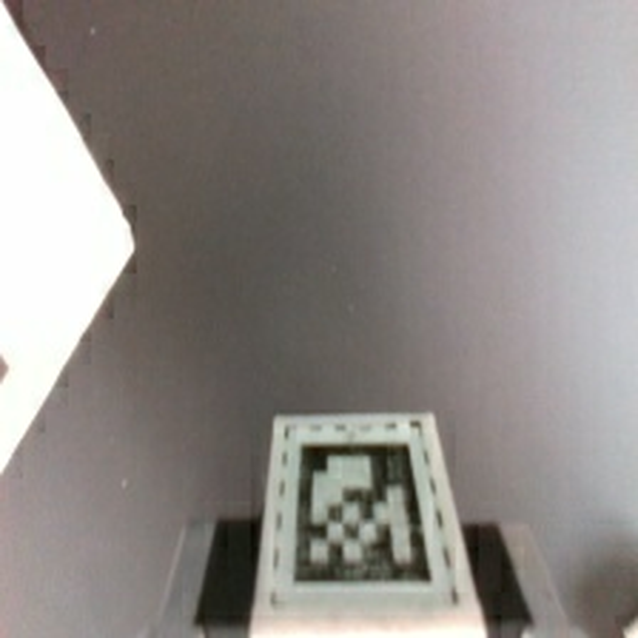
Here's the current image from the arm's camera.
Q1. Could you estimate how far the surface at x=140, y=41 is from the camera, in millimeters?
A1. Depth: 124mm.

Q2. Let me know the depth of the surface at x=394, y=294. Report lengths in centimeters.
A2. Roughly 13.4cm.

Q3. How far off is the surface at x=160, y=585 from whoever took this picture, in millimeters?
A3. Close to 158mm.

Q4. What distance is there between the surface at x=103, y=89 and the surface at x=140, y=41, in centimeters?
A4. Around 1.4cm.

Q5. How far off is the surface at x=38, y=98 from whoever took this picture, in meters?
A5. The camera is 0.128m from the surface at x=38, y=98.

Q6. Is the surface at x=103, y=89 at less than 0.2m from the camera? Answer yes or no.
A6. Yes.

